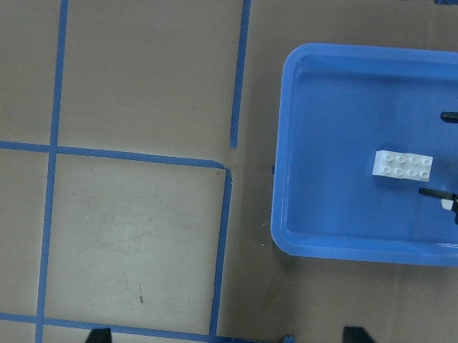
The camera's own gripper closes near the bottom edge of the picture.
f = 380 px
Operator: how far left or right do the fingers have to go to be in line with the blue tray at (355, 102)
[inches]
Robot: 7.5 to the right
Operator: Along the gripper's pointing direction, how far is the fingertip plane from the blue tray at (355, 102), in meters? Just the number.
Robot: 0.347
